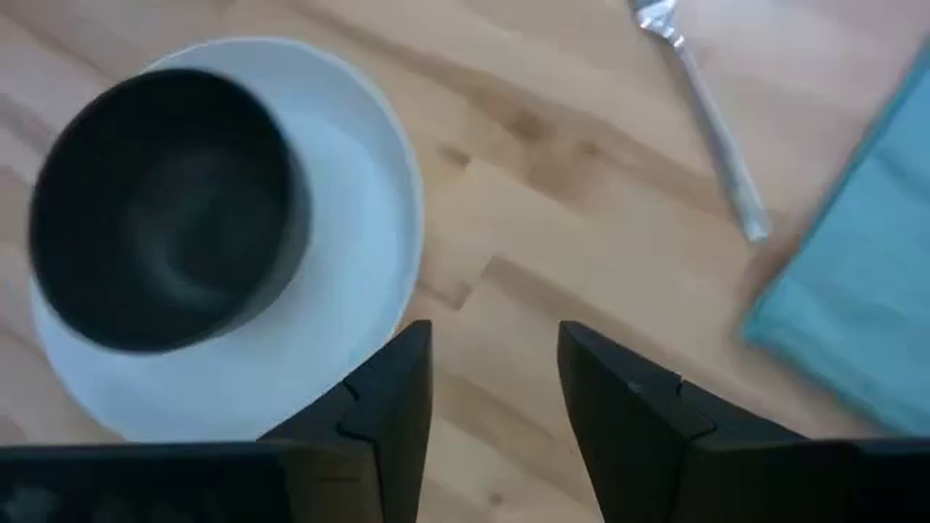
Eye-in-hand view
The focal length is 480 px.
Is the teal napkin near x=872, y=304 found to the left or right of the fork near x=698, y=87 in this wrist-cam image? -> right
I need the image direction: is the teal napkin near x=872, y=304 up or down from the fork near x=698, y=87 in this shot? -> down
